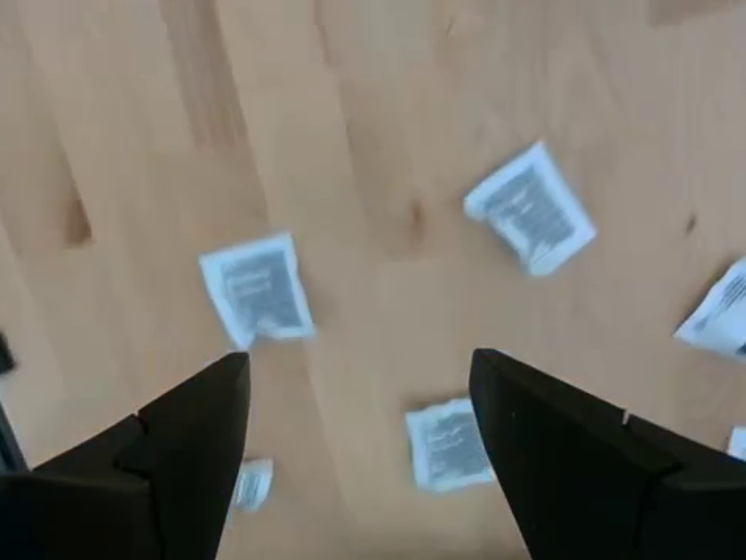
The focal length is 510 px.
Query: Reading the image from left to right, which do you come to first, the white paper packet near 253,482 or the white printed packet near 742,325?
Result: the white paper packet
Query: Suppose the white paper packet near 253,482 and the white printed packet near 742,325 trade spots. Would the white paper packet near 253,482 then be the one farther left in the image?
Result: no
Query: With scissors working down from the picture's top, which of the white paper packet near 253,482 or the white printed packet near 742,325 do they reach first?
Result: the white printed packet
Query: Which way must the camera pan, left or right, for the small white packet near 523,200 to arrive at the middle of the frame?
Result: right
